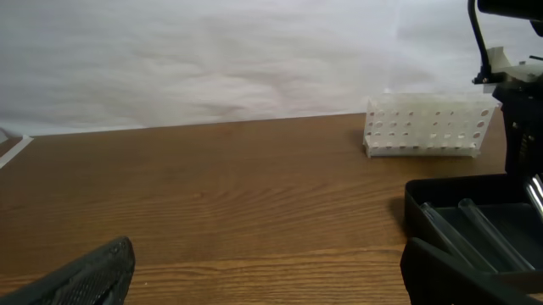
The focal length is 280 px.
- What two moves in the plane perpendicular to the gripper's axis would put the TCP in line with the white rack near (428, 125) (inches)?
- right by 9.6 inches, down by 3.4 inches
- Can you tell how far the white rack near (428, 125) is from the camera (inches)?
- roughly 17.6 inches
